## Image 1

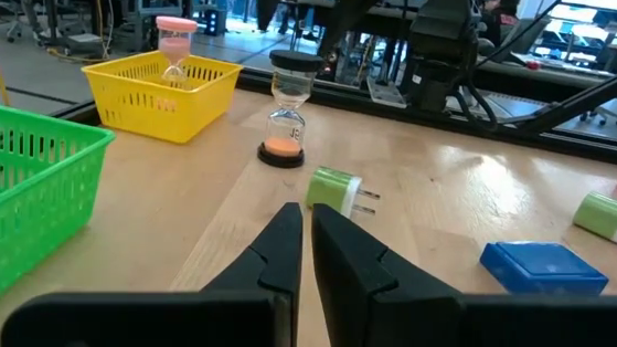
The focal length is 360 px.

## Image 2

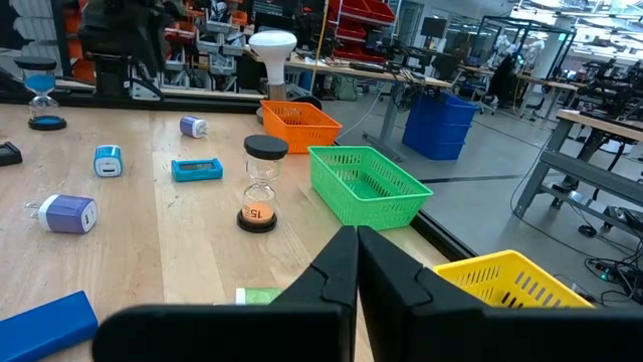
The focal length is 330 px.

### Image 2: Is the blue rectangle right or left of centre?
left

